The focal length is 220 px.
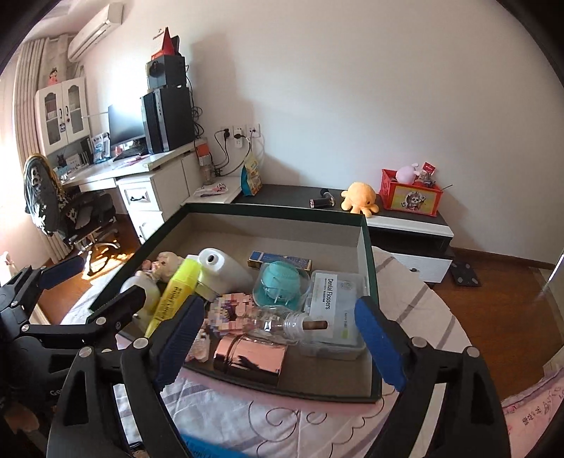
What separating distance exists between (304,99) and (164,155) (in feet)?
2.646

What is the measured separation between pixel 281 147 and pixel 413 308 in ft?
3.932

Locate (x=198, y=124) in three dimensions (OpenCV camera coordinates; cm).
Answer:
(-52.2, -77.1, 121.4)

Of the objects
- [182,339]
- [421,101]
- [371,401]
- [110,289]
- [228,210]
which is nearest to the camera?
[182,339]

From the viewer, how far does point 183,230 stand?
12.96 inches

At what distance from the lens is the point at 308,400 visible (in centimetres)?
11.4

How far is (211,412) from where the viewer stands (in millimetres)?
140

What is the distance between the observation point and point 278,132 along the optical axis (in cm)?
116.6

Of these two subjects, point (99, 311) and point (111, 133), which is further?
point (111, 133)

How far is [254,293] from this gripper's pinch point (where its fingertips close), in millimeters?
94

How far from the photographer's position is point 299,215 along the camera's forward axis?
0.305 m

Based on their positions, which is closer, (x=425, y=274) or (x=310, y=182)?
(x=425, y=274)

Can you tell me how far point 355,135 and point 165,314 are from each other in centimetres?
124.2

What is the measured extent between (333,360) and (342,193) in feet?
3.421

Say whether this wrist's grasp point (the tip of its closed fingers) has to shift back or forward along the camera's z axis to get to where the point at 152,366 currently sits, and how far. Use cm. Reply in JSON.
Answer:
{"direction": "back", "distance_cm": 7.1}

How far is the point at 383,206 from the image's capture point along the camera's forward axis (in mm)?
1073

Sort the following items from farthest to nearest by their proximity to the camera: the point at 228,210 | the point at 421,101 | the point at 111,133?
the point at 111,133 → the point at 421,101 → the point at 228,210

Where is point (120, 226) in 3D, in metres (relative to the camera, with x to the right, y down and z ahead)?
(-1.658, -0.158, 1.854)

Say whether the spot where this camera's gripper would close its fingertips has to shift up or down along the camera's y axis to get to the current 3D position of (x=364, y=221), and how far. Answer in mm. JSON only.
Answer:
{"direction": "up", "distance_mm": 63}

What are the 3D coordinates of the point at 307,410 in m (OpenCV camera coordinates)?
(0.024, 0.139, 0.137)

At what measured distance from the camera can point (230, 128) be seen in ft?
3.945

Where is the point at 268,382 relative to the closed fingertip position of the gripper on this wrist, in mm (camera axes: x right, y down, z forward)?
(-8, 63, 1)

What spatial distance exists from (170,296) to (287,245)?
0.185 meters

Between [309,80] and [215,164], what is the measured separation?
793 millimetres

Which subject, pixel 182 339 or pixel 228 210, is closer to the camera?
pixel 182 339

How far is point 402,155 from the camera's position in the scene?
3.458 ft

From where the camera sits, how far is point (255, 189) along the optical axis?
1250 mm
